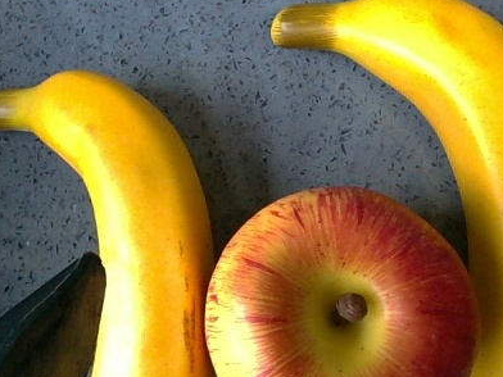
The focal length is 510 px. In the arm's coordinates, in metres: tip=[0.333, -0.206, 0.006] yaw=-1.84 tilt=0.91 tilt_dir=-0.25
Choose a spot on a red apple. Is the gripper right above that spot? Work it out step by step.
Red apple: pixel (343, 316)
Where the gripper would land: (298, 286)
Offset right in the picture ~ 0.010 m
Offset up in the picture ~ -0.007 m
Picture right, in the arm's axes = (cos(yaw), sin(yaw)) = (cos(-1.84), sin(-1.84)) = (-0.266, -0.964)
Picture up, in the arm's axes = (-sin(yaw), cos(yaw)) = (0.964, -0.266)
Move = offset right * picture right + offset up * picture up = 0.010 * (-0.266, -0.964) + (-0.007) * (0.964, -0.266) = (-0.009, -0.008) m
Goal = tip + move = (0.333, -0.206) + (-0.009, -0.008) = (0.324, -0.214) m
Distance to move = sqrt((-0.009)**2 + (-0.008)**2) = 0.012 m
Lined up (within 0.02 m)? 0.012 < 0.02, so yes
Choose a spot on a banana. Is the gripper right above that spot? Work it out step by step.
Banana: pixel (497, 110)
Where the gripper would land: (298, 286)
Offset right in the picture ~ 0.066 m
Offset up in the picture ~ 0.059 m
Picture right, in the arm's axes = (cos(yaw), sin(yaw)) = (cos(-1.84), sin(-1.84)) = (-0.266, -0.964)
Picture up, in the arm's axes = (-sin(yaw), cos(yaw)) = (0.964, -0.266)
Move = offset right * picture right + offset up * picture up = 0.066 * (-0.266, -0.964) + 0.059 * (0.964, -0.266) = (0.039, -0.079) m
Goal = tip + move = (0.333, -0.206) + (0.039, -0.079) = (0.372, -0.285) m
Distance to move = sqrt(0.039**2 + (-0.079)**2) = 0.088 m
Lined up (within 0.02 m)? 0.088 >= 0.02, so no
